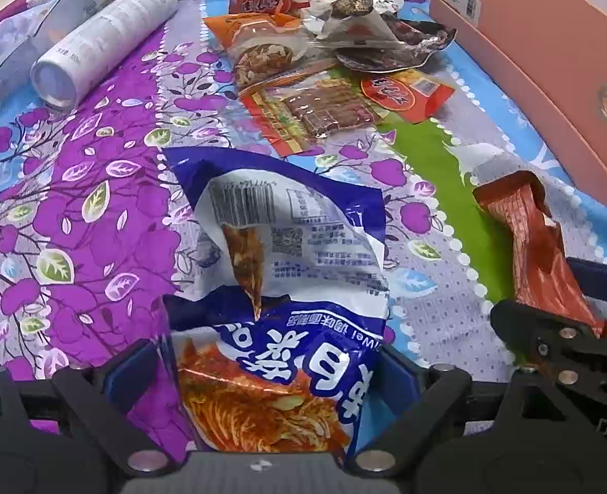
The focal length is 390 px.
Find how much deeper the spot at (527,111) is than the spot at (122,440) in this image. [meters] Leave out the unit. 0.203
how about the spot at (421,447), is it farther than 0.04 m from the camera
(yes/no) Yes.
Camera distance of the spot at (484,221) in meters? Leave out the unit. 0.200
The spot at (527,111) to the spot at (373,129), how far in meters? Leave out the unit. 0.143
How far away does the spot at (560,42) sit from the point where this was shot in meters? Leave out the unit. 0.202
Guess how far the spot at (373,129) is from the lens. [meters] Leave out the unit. 0.248
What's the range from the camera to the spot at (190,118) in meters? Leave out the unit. 0.255
